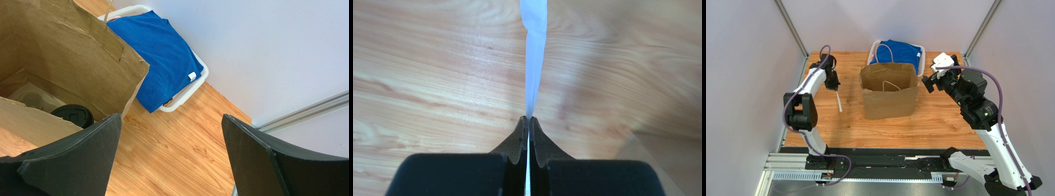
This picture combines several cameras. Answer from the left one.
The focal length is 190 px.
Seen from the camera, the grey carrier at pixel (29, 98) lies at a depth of 47cm.
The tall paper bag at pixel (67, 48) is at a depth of 36cm.
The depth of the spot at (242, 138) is 11cm.
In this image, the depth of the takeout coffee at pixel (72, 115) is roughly 40cm.
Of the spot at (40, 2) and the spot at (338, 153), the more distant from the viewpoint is the spot at (338, 153).
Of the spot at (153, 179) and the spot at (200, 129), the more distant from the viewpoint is the spot at (200, 129).
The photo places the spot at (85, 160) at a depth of 9cm.
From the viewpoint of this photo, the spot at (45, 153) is 7cm away.
